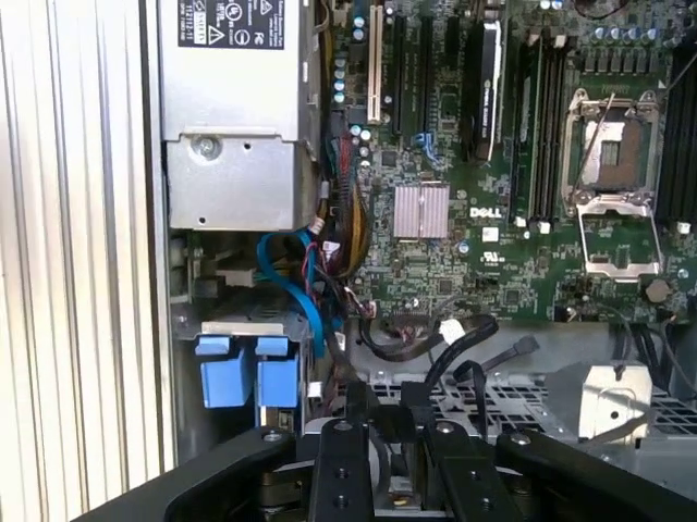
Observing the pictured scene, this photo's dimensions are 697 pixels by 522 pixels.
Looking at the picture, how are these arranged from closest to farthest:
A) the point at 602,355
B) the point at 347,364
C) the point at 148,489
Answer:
the point at 148,489
the point at 347,364
the point at 602,355

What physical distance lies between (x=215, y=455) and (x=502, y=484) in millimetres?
63

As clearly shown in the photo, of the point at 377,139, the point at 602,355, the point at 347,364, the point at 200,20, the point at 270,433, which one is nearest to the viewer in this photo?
the point at 270,433

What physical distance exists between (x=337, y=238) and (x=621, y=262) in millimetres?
239

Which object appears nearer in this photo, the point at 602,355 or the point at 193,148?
the point at 193,148

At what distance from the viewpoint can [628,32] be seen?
33.3 cm

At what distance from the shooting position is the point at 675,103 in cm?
34.2

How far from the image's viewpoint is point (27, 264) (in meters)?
0.384

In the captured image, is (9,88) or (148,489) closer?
(148,489)

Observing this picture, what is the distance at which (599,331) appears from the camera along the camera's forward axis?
38.2 cm

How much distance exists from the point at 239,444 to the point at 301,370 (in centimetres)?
13.2

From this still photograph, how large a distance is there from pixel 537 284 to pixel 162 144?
0.306 m

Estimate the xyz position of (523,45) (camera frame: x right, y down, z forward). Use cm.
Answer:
(13.2, -16.9, 32.4)

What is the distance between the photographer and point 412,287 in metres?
0.365

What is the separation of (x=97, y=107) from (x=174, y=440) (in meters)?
0.296

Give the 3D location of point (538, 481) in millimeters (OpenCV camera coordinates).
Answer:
(42, 48, 95)

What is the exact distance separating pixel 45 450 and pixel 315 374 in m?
0.306

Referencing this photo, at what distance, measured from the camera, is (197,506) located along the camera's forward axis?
8.6 centimetres

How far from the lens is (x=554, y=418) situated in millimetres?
324

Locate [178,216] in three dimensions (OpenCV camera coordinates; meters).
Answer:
(-0.085, -0.024, 0.212)

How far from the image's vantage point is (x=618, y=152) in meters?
0.347

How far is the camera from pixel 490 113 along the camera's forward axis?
0.277 m

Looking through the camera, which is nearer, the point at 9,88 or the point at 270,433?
the point at 270,433
